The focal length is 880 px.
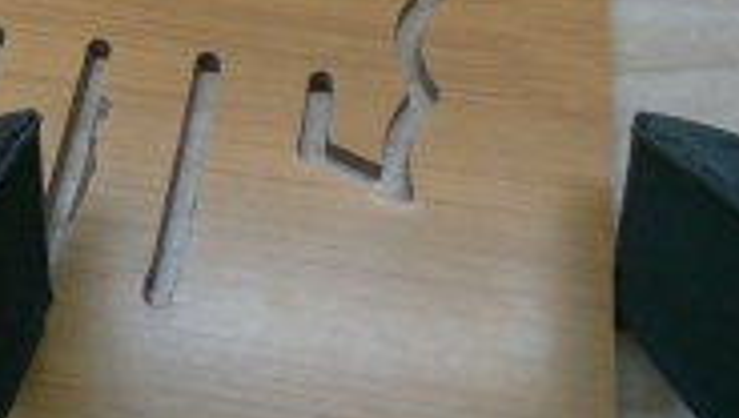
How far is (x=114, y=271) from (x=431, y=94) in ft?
0.156

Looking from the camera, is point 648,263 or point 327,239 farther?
point 327,239

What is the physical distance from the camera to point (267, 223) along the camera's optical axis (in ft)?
0.359

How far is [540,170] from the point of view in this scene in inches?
4.50

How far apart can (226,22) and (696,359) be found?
0.236 feet

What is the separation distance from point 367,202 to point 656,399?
0.040 m

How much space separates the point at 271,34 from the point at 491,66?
0.099 feet

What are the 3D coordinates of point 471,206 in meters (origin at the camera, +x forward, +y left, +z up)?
(0.112, -0.012, 0.001)

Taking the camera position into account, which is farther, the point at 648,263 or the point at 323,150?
the point at 323,150

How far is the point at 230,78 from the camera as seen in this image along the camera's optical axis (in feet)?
0.380

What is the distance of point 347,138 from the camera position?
114mm

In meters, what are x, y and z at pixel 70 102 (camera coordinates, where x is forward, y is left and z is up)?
(0.112, 0.040, 0.014)

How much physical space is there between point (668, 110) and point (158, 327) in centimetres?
7.2

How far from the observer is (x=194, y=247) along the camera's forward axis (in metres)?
0.107

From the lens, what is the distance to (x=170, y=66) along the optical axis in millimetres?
116

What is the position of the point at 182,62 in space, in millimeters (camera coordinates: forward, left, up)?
(116, 26, 20)

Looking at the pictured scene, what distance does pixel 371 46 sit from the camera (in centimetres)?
11.9

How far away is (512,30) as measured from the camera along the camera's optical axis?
0.121m

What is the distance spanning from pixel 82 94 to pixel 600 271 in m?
0.070

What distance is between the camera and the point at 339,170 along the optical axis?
4.47 inches
